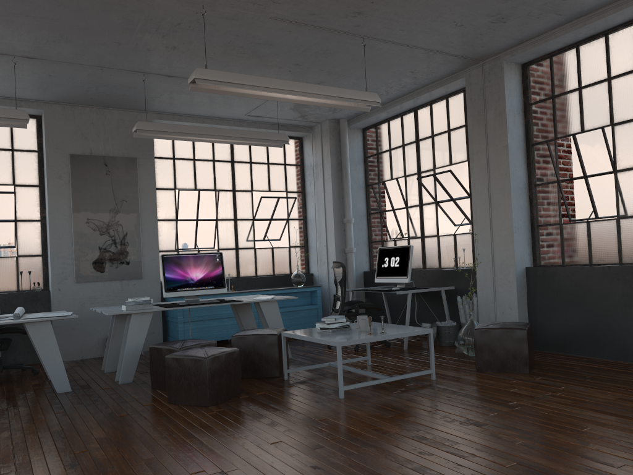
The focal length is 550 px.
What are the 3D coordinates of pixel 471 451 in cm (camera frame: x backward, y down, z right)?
(-299, 109, 84)

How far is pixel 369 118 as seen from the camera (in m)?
8.13

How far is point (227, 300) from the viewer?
241 inches

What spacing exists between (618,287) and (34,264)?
6.73m

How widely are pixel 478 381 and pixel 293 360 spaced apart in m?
2.22

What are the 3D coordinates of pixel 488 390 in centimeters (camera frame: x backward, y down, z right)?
(-431, 108, 135)

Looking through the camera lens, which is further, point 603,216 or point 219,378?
point 603,216

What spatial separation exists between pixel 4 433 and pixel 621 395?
440 centimetres

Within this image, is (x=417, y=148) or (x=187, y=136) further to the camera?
(x=417, y=148)

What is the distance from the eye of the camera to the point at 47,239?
7.08 m

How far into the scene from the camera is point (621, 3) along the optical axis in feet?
16.0

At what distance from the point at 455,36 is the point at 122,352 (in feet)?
15.1

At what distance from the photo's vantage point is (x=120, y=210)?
7.28 meters

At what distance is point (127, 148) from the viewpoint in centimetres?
738

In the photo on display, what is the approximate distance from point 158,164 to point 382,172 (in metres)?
3.32

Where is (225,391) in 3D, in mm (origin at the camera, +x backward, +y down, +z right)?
(-4411, 1119, -729)

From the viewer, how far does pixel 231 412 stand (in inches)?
160

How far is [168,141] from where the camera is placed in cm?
800

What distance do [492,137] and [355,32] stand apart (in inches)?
78.9

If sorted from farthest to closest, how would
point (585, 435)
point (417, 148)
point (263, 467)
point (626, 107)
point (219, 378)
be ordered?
point (417, 148)
point (626, 107)
point (219, 378)
point (585, 435)
point (263, 467)

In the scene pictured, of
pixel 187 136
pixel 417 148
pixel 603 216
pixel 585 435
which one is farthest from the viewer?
pixel 417 148

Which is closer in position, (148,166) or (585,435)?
(585,435)

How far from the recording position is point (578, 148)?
18.0 feet
